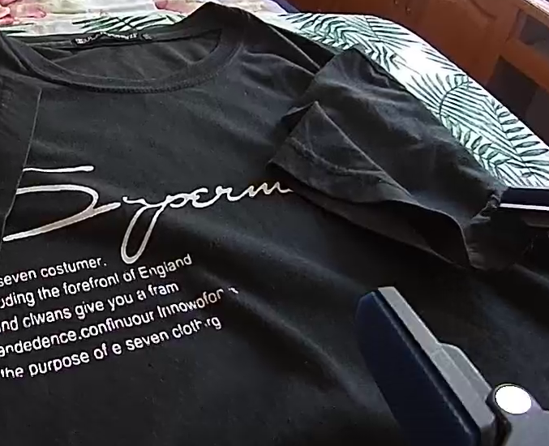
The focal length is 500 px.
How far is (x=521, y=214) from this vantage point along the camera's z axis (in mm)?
220

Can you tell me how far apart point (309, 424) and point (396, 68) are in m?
0.361

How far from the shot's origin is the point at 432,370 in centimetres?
9.0

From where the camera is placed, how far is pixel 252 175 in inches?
10.49

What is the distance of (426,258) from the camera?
0.249m

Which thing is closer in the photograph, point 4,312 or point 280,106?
point 4,312

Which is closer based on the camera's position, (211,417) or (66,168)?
(211,417)

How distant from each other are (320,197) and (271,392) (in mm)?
116

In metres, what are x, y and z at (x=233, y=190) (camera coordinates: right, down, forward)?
(-0.021, -0.016, 0.254)

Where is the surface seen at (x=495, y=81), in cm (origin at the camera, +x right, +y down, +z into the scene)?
(66.5, -37.7, 133.2)

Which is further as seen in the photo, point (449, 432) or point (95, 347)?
point (95, 347)

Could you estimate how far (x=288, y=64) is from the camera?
0.357 meters

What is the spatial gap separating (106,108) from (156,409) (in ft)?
0.586

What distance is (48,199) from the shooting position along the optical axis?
209mm

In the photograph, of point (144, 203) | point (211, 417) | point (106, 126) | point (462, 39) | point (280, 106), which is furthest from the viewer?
point (462, 39)

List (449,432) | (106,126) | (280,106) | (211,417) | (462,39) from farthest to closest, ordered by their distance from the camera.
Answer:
(462,39), (280,106), (106,126), (211,417), (449,432)

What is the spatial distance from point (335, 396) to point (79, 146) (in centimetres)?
17.2

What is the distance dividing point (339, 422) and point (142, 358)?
0.253 feet

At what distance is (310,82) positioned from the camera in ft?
1.112

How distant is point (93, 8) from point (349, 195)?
0.909 meters

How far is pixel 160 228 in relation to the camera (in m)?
0.218

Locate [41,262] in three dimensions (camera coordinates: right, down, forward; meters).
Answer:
(-0.093, 0.018, 0.188)

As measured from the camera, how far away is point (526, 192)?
22.8 cm
